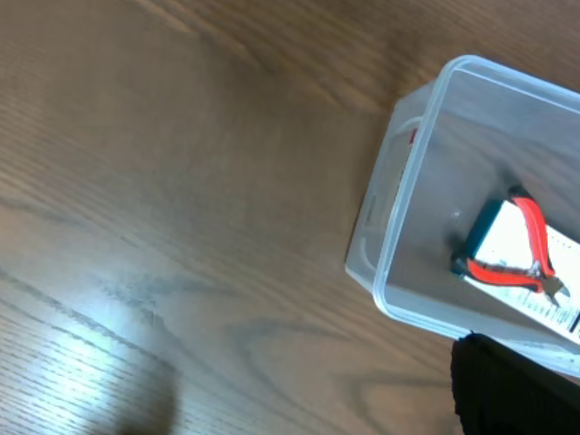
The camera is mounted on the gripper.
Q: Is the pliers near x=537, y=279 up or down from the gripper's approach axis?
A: down
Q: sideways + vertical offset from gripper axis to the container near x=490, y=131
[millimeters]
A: 232 right and 54 down
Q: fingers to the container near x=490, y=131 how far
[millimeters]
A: 402
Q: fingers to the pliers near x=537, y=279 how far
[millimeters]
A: 388
